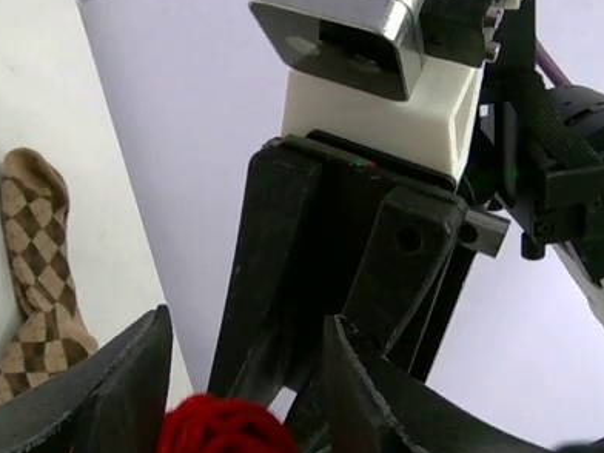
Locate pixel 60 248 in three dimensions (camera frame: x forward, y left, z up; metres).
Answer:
(0.509, 0.208, -0.019)

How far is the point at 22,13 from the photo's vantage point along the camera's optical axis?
2.042 feet

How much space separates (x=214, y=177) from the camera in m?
0.778

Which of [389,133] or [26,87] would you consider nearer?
[389,133]

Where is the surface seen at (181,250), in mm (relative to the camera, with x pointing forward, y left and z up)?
(776, 157, -31)

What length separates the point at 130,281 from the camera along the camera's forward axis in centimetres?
64.9

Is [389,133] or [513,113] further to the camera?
[513,113]

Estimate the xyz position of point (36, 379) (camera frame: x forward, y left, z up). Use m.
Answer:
(0.414, 0.189, -0.109)

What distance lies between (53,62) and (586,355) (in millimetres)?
676

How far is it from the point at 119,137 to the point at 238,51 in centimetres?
19.5

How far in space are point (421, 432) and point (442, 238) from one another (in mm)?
91

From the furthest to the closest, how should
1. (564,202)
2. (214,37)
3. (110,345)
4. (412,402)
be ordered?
(214,37), (564,202), (110,345), (412,402)

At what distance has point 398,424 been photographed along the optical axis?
80 mm

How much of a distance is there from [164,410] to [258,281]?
55 mm

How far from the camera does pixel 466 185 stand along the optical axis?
245mm

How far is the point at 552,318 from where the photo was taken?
696 millimetres

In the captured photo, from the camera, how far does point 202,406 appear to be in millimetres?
136

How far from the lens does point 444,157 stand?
17.9 centimetres

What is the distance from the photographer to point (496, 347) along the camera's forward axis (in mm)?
702

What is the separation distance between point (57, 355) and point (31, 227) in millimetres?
108

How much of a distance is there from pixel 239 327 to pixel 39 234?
363 mm

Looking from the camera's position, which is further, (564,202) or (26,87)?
(26,87)

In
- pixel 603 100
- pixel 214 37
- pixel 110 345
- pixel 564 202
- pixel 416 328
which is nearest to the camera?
pixel 110 345
